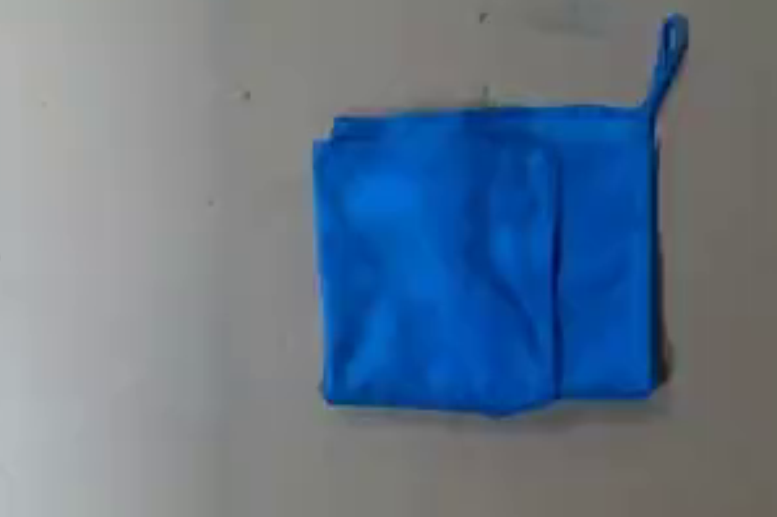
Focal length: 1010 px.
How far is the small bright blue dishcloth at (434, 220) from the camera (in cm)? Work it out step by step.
Physical span ≈ 16.9 cm
Edges: (316, 225), (654, 213)
Span in pixels = √((654 − 316)² + (225 − 213)²) = 338 px
Depth = focal length × physical span / span in pixels = 1010 × 16.9 / 338 = 50.5 cm
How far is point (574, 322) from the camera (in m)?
0.51
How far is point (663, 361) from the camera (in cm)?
52.1
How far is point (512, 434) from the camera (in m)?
0.53
